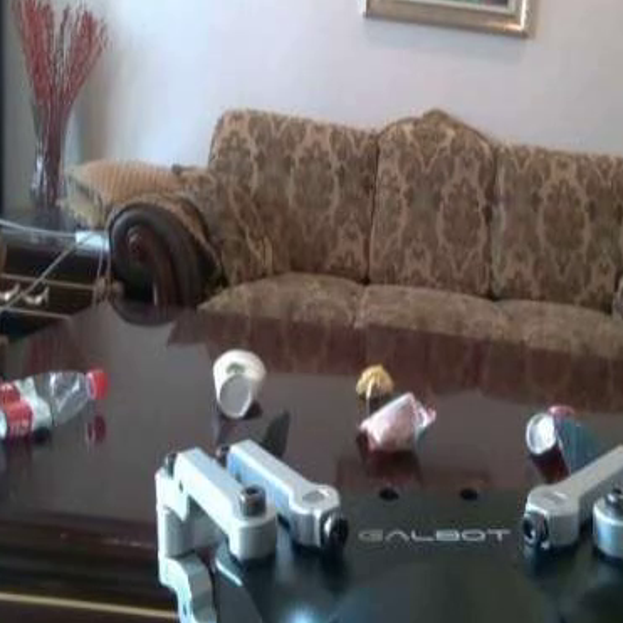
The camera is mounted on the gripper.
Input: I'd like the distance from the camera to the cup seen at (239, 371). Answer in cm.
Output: 89.0
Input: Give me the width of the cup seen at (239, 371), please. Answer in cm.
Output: 7.2
